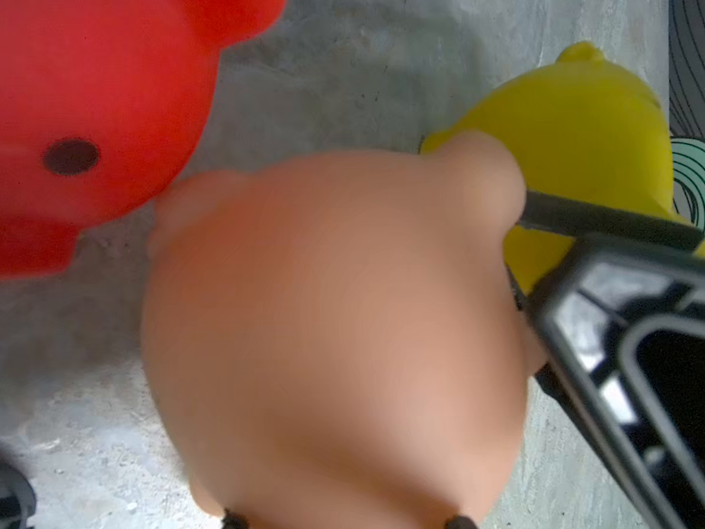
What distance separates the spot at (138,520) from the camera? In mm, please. 130 mm.
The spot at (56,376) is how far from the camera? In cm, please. 11.9 cm.
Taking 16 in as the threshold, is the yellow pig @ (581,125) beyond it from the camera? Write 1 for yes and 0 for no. 0
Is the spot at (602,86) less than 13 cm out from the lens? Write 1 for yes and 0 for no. 0
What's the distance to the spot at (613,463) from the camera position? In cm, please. 7.0 cm.
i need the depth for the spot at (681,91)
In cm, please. 58.4 cm.
